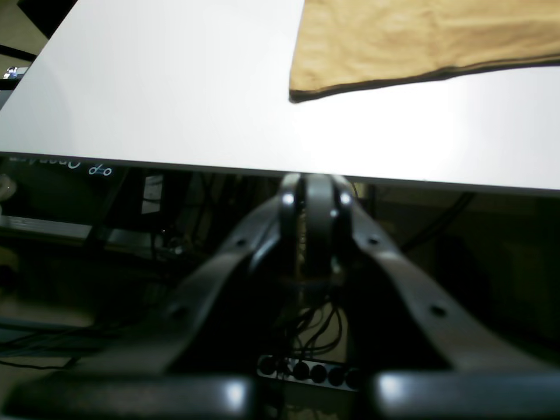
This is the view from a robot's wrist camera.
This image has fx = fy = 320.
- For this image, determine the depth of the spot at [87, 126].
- Around 271 millimeters.
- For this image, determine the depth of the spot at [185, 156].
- Around 230 millimeters.
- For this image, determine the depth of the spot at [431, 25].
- Around 219 millimeters.
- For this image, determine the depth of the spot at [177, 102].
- Around 256 millimeters.
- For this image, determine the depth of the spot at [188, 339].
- Around 59 millimeters.
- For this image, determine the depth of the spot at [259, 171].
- Around 212 millimeters.
